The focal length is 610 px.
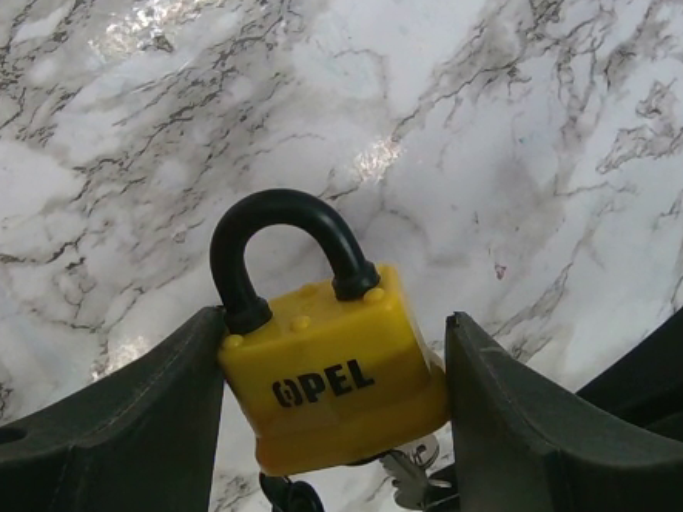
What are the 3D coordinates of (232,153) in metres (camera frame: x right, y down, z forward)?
(-0.042, -0.039, 0.233)

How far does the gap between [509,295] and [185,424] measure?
0.224 metres

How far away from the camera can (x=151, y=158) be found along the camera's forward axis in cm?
22.1

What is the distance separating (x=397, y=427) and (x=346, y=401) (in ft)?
0.043

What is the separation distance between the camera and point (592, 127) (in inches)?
12.15

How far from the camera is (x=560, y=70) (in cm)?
29.4

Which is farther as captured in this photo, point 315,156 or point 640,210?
point 640,210

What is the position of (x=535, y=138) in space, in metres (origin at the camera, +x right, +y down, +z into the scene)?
(0.096, -0.058, 0.294)

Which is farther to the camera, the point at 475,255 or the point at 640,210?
the point at 640,210

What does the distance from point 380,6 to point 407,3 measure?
0.013m

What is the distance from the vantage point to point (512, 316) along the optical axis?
30.6 centimetres

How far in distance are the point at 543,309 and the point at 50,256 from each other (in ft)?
0.762

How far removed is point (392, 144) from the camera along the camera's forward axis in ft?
0.857

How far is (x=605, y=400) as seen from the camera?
0.467 feet

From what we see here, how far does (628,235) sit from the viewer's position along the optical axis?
1.091ft

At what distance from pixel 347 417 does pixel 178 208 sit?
0.405ft

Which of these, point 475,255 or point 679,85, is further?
point 679,85

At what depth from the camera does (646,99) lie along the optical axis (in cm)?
32.2

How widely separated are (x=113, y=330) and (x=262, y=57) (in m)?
0.117

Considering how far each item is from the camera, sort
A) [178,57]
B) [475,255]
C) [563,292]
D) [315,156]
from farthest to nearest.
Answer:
1. [563,292]
2. [475,255]
3. [315,156]
4. [178,57]

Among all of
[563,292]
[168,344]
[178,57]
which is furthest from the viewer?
[563,292]

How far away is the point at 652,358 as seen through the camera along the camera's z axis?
0.449 ft

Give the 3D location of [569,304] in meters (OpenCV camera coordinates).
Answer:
(0.123, 0.026, 0.321)
